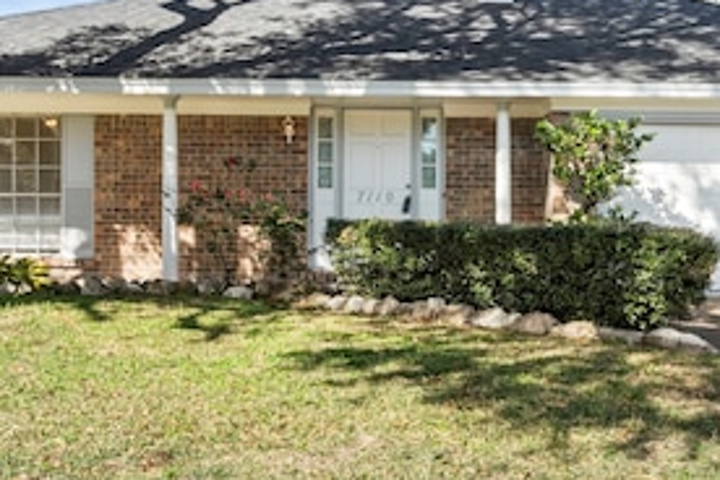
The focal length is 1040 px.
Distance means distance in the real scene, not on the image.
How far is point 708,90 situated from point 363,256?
4.83 metres

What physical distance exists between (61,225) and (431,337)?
738 cm

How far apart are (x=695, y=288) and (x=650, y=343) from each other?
0.78 meters

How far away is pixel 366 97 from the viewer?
12898 millimetres

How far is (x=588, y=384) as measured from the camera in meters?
7.08

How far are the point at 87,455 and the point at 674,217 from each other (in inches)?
365

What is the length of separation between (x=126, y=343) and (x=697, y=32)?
937 cm

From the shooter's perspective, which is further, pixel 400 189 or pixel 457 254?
pixel 400 189

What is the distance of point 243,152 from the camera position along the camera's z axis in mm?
14028

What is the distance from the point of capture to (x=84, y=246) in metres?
14.5

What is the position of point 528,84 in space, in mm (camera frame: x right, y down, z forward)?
(2000, -1832, 12206)

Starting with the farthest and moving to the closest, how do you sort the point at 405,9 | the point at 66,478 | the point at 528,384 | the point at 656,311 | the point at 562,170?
1. the point at 405,9
2. the point at 562,170
3. the point at 656,311
4. the point at 528,384
5. the point at 66,478

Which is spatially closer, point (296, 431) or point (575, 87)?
point (296, 431)

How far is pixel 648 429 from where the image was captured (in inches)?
239

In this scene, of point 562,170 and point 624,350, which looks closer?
point 624,350

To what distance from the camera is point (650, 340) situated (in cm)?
883

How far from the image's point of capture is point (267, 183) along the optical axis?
1395cm

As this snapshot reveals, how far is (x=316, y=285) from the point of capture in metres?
13.1

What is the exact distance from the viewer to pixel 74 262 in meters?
14.5

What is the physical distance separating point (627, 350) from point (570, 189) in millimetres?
4471

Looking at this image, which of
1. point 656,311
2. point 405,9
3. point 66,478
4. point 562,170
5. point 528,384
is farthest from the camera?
point 405,9

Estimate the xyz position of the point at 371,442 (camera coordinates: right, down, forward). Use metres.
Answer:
(0.07, 1.15, 5.92)

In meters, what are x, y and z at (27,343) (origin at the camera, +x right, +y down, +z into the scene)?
(-2.70, 0.85, 8.81)
